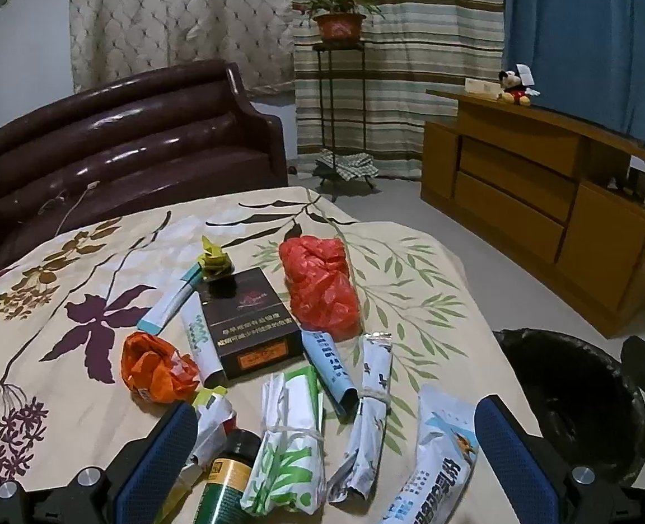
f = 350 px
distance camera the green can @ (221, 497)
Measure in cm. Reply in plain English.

The camera sees the green can @ (221, 497) at a depth of 12.0 cm.

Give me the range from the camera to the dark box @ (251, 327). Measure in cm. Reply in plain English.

The dark box @ (251, 327) sits 21.7 cm from the camera.

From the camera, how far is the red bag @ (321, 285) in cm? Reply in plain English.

The camera sees the red bag @ (321, 285) at a depth of 23.9 cm.

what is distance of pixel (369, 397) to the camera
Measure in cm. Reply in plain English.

From where the picture was taken, pixel (369, 397) is about 17.6 cm away.

